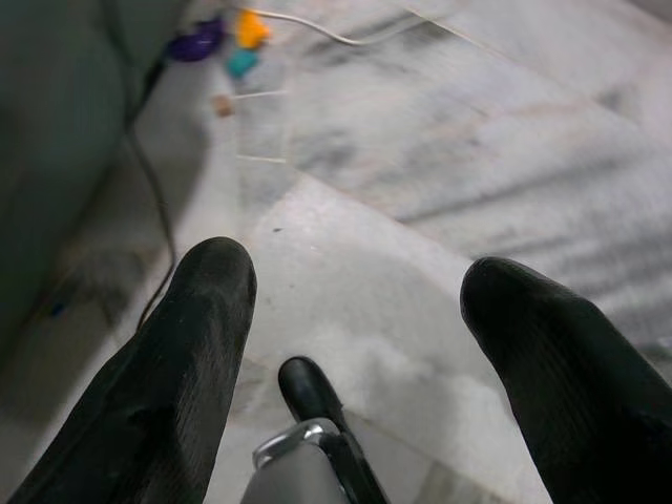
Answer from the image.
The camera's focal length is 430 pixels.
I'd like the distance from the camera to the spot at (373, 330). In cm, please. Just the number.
63.8
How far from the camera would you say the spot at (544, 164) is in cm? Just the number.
67.4
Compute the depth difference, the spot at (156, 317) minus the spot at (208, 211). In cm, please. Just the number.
-59.2
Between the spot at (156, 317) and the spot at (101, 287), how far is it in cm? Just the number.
67.5
